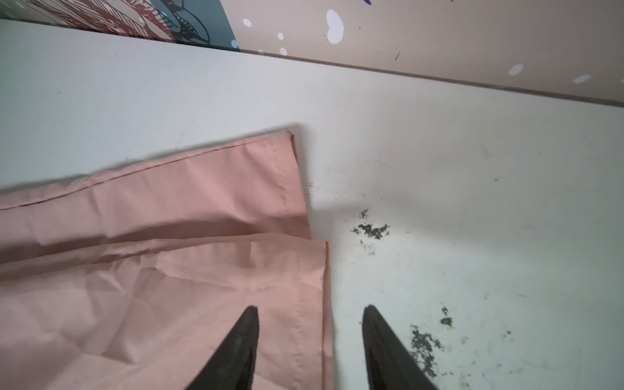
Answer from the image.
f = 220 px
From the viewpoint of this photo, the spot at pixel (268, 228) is 7.6 inches away.
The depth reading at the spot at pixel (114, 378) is 6.8 inches.
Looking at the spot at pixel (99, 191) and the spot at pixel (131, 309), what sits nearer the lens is the spot at pixel (131, 309).
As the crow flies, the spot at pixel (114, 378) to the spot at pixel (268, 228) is 6.3 inches.
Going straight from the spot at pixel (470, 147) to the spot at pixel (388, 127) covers 2.7 inches.
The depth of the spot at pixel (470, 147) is 7.3 inches.
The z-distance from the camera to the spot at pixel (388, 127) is 7.8 inches.
